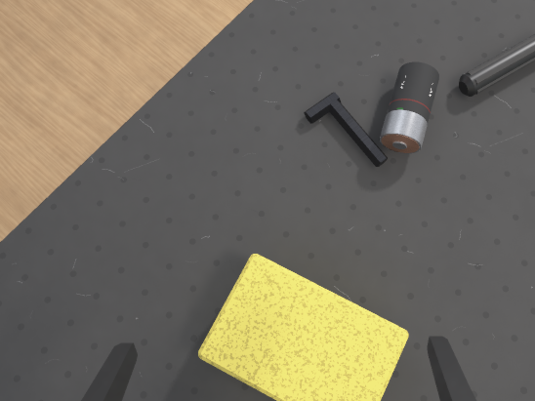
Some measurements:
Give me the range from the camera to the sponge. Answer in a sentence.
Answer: It's roughly 8.2 inches from the lens.
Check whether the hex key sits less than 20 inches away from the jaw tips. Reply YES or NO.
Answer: YES
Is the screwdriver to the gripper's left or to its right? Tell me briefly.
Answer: Right for the screwdriver.
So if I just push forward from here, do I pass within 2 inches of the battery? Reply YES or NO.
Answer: NO
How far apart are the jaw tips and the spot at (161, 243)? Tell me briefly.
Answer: Estimated at 6.5 inches.
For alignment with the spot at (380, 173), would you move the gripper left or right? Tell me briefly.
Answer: Right, no doubt.
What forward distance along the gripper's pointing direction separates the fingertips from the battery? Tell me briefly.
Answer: Something like 6.5 inches.
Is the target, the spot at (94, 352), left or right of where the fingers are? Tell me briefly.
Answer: Confirmed: left.
